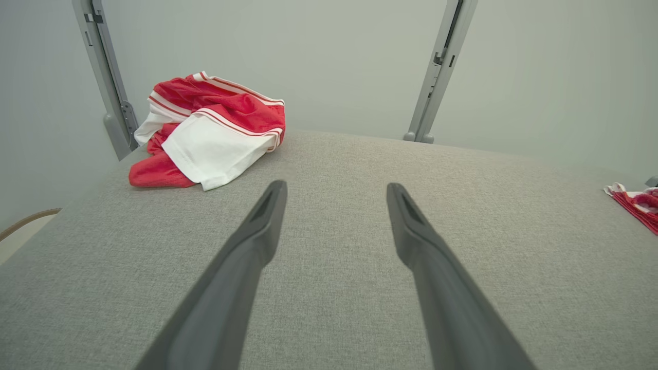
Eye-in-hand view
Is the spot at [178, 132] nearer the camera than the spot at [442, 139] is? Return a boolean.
True
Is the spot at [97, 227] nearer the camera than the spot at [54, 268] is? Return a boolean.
False
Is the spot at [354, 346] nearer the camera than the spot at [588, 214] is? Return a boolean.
True
